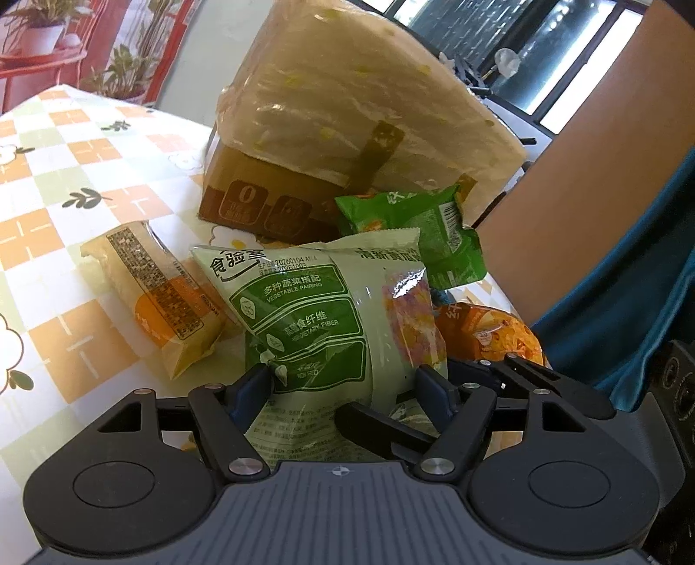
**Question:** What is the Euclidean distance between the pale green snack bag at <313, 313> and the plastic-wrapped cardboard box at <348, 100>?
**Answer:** Around 7.5 in

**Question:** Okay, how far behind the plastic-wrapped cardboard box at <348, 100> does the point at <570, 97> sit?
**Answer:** Around 36.1 in

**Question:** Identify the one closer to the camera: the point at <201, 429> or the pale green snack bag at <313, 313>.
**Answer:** The point at <201, 429>

